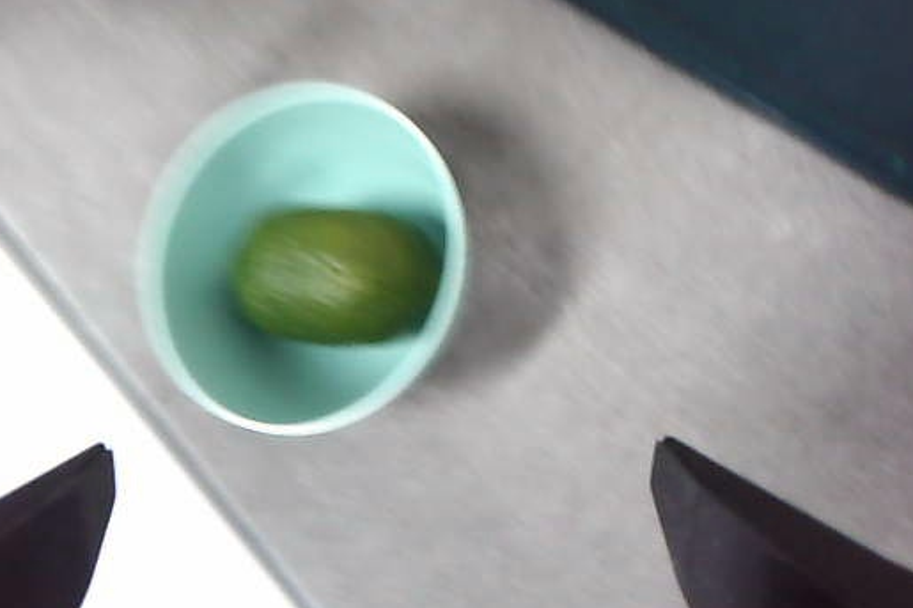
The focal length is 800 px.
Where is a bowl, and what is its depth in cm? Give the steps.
Pixel: (304, 144)
Endpoints: (302, 84), (302, 435)
Apparent size = 435 − 84 = 351 px
True size ≈ 12.1 cm
Depth = focal length × true size / apparent size = 800 × 12.1 / 351 = 27.6 cm
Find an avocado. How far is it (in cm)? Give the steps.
Pixel: (323, 275)
Endpoints: (336, 210), (336, 342)
Apparent size = 342 − 210 = 132 px
True size ≈ 4.6 cm
Depth = focal length × true size / apparent size = 800 × 4.6 / 132 = 27.9 cm
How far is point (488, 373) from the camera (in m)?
0.29
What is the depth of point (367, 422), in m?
0.31
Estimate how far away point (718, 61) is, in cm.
27.3
